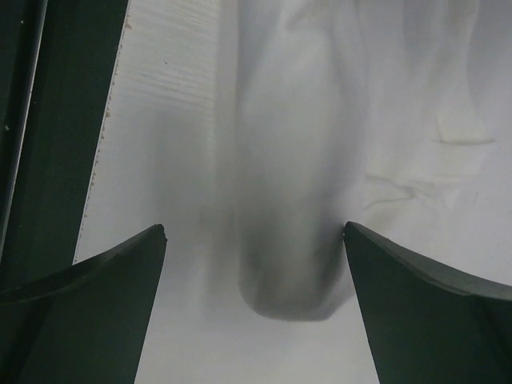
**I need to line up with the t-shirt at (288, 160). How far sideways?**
2.1cm to the right, roughly.

